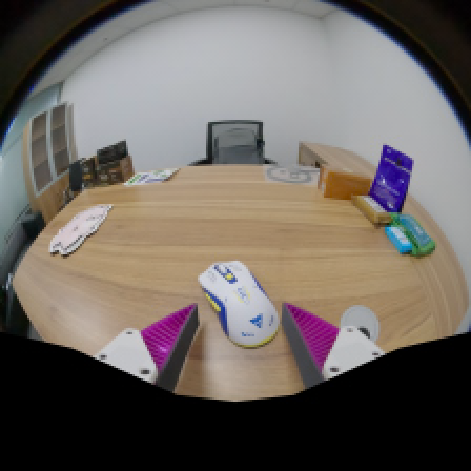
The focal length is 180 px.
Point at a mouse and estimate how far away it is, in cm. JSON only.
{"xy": [247, 316], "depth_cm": 17.5}
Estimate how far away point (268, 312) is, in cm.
18.4
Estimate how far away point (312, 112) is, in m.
1.268
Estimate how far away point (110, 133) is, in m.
1.516
